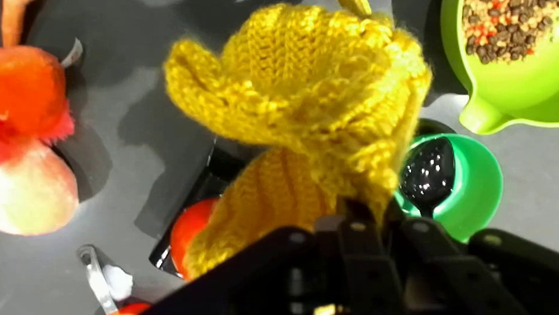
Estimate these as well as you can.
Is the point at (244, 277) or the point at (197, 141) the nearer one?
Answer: the point at (244, 277)
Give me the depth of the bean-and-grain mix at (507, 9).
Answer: 15.6 inches
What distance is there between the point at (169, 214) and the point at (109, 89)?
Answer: 5.5 inches
